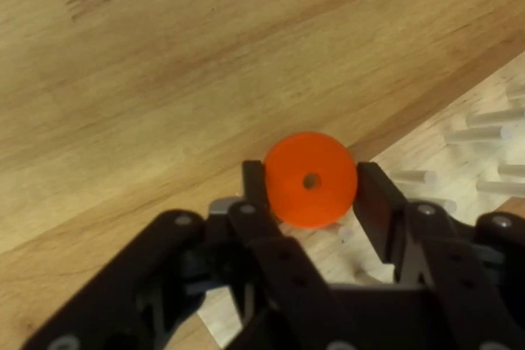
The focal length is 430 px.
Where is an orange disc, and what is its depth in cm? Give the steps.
Position in the image: (311, 204)
Opposite edges: (301, 229), (317, 133)
Size in pixels = √((317 - 301)² + (229 - 133)²) = 97 px
Physical size ≈ 3.7 cm
Distance from the camera = focal length × physical size / size in pixels = 430 × 3.7 / 97 = 16.4 cm
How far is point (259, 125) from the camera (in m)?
0.202
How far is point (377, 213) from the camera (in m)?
0.143
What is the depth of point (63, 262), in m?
0.185
